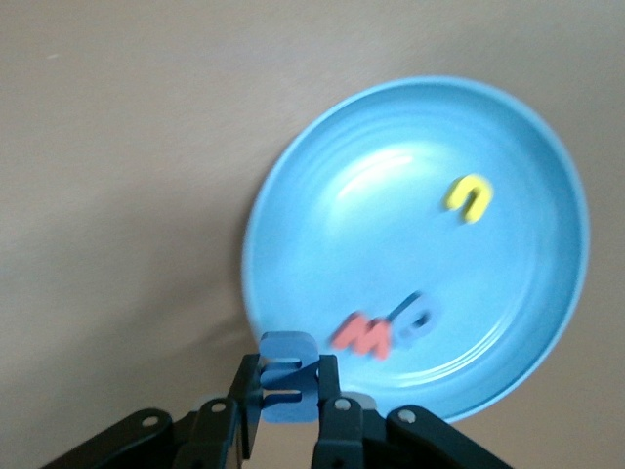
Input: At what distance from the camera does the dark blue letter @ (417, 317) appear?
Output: 22.9 cm.
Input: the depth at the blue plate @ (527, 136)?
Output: 20.8 cm.
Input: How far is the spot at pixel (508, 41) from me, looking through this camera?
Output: 21.7 cm.
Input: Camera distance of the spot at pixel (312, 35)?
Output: 20.1 cm.
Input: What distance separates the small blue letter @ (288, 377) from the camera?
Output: 15.0 cm.
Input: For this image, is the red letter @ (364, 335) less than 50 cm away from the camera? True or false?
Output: True.
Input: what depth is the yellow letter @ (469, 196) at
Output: 22.2 cm.
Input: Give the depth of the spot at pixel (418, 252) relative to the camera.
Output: 22.5 cm.
